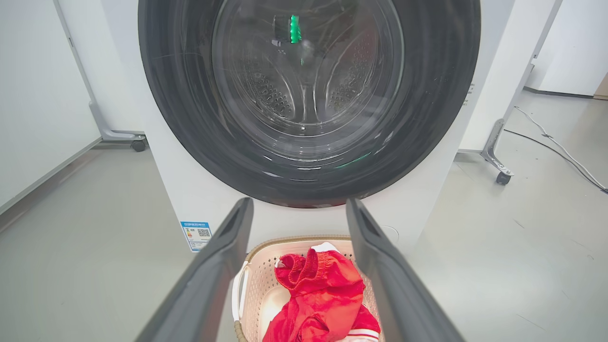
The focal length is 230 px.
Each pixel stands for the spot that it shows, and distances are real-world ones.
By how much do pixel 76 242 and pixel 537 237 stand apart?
137.0 cm

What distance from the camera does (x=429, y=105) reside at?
0.346m

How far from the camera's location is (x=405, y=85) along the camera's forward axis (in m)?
0.360

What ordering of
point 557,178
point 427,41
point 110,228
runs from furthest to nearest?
point 557,178 → point 110,228 → point 427,41

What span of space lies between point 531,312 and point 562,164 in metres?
1.015

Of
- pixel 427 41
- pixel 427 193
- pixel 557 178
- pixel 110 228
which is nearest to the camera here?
pixel 427 41

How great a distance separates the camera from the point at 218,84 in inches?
14.70

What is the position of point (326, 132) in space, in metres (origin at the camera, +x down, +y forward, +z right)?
(-0.067, 0.436, 0.041)

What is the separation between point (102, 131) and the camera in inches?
34.73

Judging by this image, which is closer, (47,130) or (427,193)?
(427,193)

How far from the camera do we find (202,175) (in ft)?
1.483

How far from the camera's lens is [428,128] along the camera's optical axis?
361mm

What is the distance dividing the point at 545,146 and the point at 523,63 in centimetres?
74.1

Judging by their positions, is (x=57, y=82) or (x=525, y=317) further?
(x=57, y=82)

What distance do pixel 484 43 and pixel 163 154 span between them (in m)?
0.557

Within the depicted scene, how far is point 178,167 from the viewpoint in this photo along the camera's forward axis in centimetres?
44.7

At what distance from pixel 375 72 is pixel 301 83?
122 millimetres

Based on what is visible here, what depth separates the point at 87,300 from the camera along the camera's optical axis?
49.4 cm

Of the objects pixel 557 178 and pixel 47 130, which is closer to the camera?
pixel 47 130

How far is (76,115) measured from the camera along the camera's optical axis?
784 mm

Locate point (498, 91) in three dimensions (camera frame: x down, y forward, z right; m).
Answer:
(-0.306, 0.891, 0.766)

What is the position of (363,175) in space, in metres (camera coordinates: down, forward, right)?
(0.014, 0.411, 0.105)

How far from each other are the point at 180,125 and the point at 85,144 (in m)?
0.787
